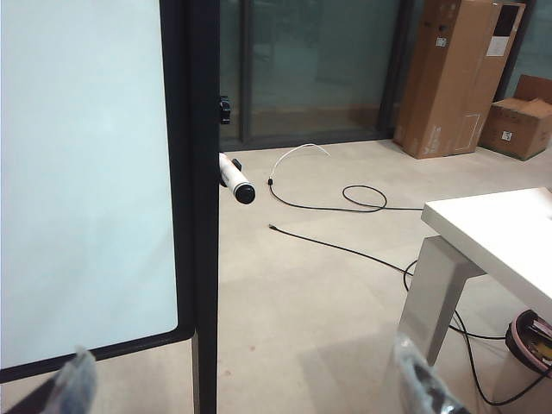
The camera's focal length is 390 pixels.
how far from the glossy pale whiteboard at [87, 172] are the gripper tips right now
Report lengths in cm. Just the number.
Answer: 24.1
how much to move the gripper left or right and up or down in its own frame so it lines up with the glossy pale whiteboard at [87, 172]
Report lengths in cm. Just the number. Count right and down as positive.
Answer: -13.6, 4.8
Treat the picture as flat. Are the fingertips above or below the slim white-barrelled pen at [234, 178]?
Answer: below
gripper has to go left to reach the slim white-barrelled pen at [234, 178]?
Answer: yes
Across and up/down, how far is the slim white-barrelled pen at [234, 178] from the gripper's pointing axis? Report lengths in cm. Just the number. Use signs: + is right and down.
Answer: -3.0, 5.5
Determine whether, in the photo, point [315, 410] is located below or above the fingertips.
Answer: below
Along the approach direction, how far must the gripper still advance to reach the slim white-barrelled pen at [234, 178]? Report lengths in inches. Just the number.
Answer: 7.8
